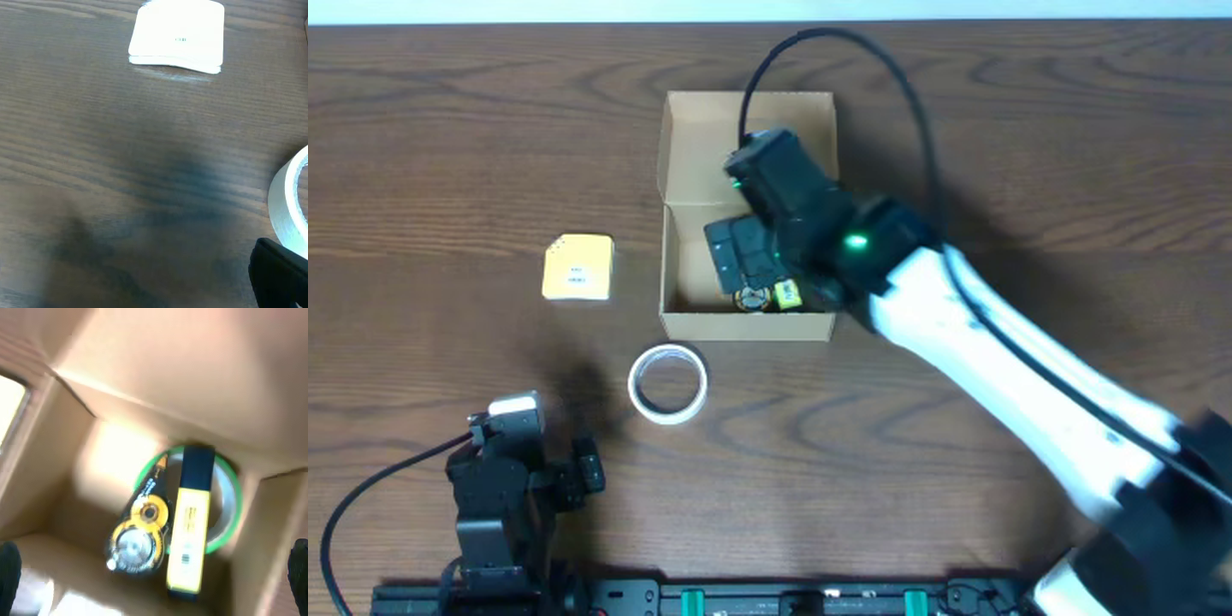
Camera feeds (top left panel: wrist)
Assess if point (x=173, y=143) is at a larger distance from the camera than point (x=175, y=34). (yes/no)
No

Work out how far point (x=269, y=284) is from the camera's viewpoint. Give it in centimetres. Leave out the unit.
8.9

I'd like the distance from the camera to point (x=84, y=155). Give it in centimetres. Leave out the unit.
19.9

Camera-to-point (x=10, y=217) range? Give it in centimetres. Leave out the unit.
17.3

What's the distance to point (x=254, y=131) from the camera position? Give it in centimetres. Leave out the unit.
21.9

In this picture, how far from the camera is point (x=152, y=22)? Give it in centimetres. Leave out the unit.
24.8

